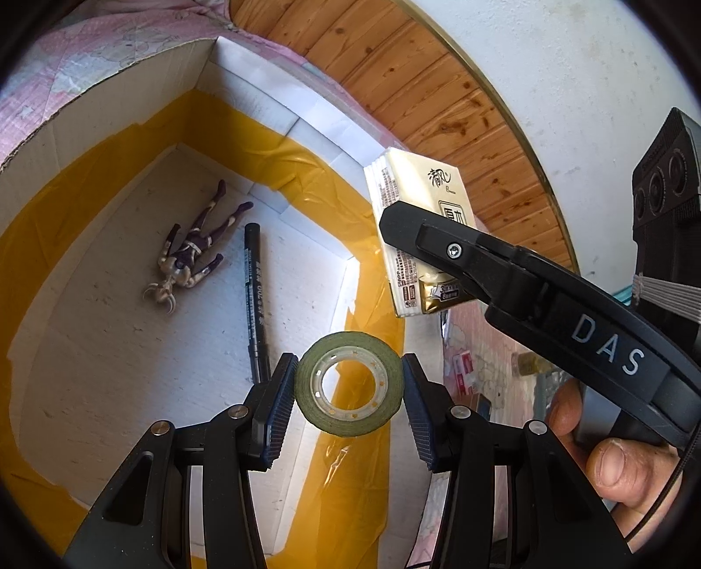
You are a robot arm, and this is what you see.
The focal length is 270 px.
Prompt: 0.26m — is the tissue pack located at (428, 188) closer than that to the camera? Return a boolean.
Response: true

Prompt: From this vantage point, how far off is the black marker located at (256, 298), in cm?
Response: 19.6cm

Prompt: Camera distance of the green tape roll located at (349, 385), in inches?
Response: 7.5in

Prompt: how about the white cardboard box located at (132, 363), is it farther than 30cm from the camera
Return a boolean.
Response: false

